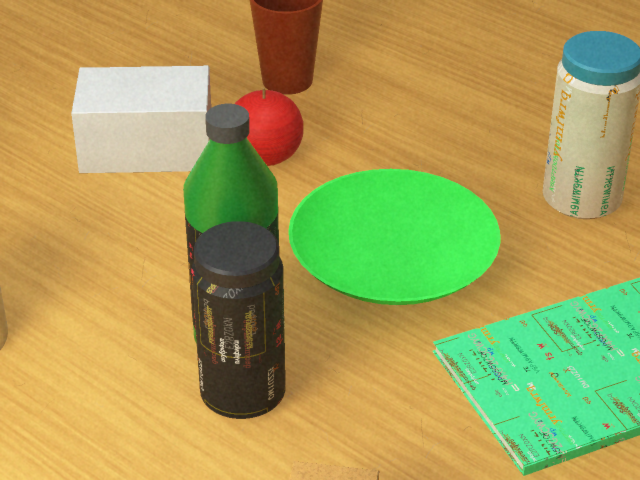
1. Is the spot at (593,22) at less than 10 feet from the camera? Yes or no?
Yes
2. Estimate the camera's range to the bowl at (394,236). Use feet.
4.0 feet
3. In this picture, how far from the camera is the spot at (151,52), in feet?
4.7 feet
